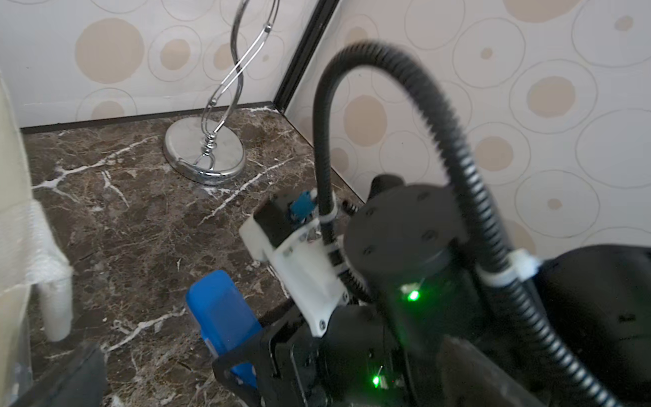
Find the depth of the point at [116, 231]. No need to be exact. around 39 centimetres
Which one is closer to the lens, the point at [45, 61] or the point at [389, 144], in this image? the point at [45, 61]
Of the point at [613, 166] and the point at [5, 279], which is a longer way from the camera? the point at [613, 166]
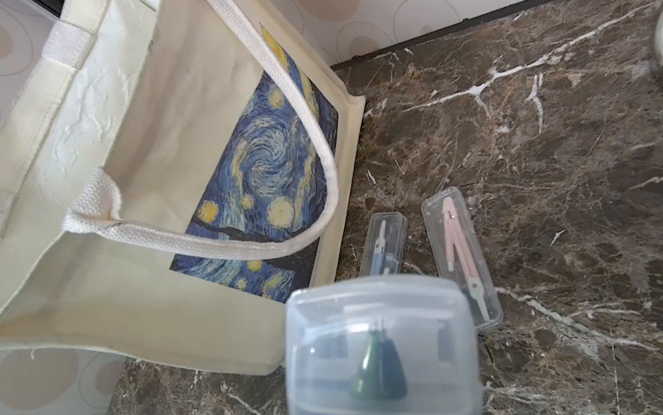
Find the depth of the point at [72, 86]. No need to be exact. around 40 centimetres
Which one is closer to the lens, the point at [190, 201] or the point at [78, 400], in this image? the point at [190, 201]
Of the point at [379, 251] and the point at [638, 296], which is a longer way from the camera? the point at [379, 251]
